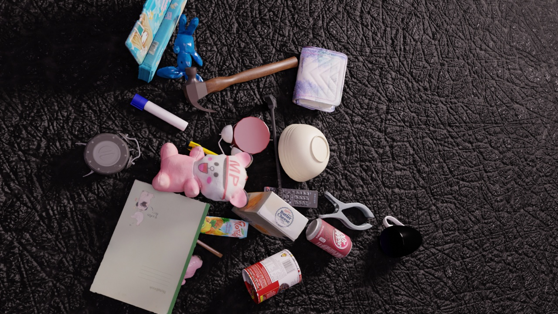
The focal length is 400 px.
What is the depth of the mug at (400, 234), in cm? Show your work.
Endpoints: (378, 237), (422, 237)
Actual size ≈ 12.2 cm
Size in pixels = 422 − 378 = 44 px
Distance from the camera = focal length × actual size ÷ size in pixels = 400 × 12.2 ÷ 44 = 110.9 cm
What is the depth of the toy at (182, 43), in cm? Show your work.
Endpoints: (197, 17), (170, 78)
Actual size ≈ 15.8 cm
Size in pixels = √((197 − 170)² + (78 − 17)²) = 67 px
Distance from the camera = focal length × actual size ÷ size in pixels = 400 × 15.8 ÷ 67 = 94.3 cm
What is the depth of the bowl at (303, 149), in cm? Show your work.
Endpoints: (303, 124), (303, 182)
Actual size ≈ 14.6 cm
Size in pixels = 182 − 124 = 58 px
Distance from the camera = focal length × actual size ÷ size in pixels = 400 × 14.6 ÷ 58 = 100.7 cm
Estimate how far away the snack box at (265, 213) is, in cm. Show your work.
Endpoints: (247, 193), (301, 232)
Actual size ≈ 15.0 cm
Size in pixels = √((301 − 247)² + (232 − 193)²) = 67 px
Distance from the camera = focal length × actual size ÷ size in pixels = 400 × 15.0 ÷ 67 = 89.6 cm
